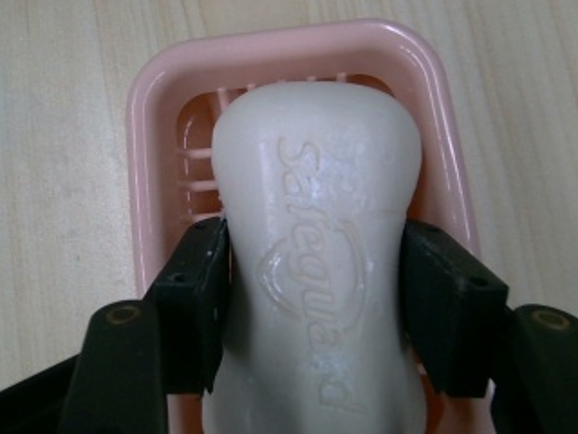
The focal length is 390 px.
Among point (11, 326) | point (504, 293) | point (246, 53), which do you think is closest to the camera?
point (504, 293)

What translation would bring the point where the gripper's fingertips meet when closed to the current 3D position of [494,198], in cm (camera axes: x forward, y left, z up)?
(2.2, -6.5, 1.3)

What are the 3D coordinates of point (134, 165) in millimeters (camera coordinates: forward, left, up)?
(100, 40, 13)

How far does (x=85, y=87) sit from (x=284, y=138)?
100 mm

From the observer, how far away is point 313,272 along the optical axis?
0.073 metres

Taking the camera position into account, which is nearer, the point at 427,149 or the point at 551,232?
the point at 427,149

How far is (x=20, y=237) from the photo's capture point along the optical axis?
0.428ft

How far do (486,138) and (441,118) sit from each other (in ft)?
0.142

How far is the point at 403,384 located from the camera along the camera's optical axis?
7.6 centimetres

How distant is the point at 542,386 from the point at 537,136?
0.111 m

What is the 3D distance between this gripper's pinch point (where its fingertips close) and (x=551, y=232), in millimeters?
86

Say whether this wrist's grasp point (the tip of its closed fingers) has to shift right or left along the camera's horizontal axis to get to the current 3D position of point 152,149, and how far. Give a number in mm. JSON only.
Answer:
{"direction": "left", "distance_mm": 39}

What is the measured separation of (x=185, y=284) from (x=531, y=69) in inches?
5.56

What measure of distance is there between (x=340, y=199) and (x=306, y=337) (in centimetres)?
2.6

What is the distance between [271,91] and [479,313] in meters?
0.056

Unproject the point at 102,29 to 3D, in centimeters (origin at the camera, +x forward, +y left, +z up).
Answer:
(14.0, 6.8, 6.8)

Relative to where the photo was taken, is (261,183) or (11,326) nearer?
(261,183)

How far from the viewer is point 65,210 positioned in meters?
0.132

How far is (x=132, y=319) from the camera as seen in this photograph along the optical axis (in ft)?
0.209

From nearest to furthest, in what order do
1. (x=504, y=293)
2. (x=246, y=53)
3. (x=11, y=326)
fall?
(x=504, y=293) < (x=246, y=53) < (x=11, y=326)

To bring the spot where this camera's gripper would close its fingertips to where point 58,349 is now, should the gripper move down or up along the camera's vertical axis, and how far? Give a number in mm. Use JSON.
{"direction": "down", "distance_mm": 38}

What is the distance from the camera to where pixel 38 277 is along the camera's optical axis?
0.423ft

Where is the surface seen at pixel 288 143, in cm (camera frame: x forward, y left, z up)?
(7.5, 0.0, 1.4)

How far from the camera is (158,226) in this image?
3.86 inches

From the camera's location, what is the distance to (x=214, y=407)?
0.078 metres

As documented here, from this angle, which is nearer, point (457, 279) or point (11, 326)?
point (457, 279)

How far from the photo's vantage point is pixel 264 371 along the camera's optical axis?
71mm
